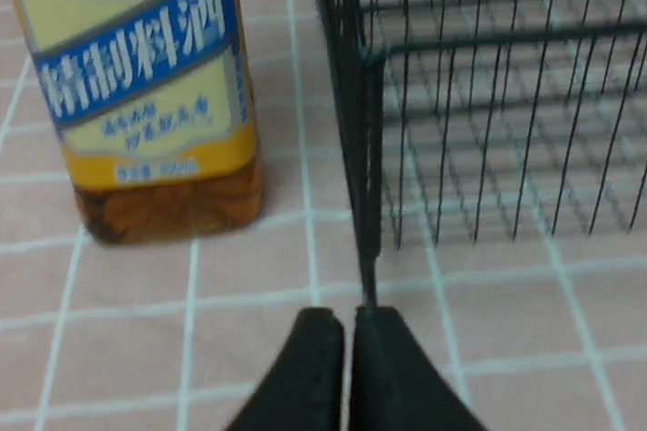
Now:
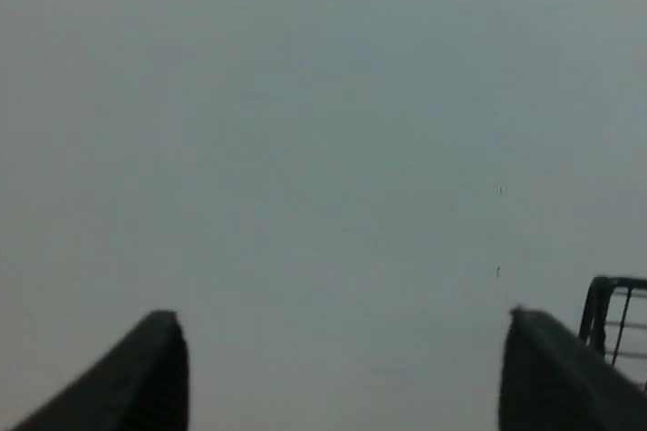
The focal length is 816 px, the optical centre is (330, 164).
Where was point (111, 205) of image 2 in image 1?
out of view
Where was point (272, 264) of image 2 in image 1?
out of view
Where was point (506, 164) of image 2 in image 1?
out of view
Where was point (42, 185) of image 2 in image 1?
out of view
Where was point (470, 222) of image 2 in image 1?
out of view
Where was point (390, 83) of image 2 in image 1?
out of view
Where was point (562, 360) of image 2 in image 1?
on the gripper
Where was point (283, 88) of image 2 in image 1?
out of view
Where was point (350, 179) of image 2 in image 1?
out of view
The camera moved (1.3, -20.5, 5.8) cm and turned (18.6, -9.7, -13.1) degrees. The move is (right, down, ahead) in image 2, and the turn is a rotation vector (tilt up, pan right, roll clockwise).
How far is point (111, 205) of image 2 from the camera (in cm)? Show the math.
Match in image 1: out of view, so can't triangulate
Depth by eye ≈ 47.5 cm
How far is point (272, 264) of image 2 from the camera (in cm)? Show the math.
Match in image 1: out of view, so can't triangulate
Depth by eye ≈ 47.3 cm
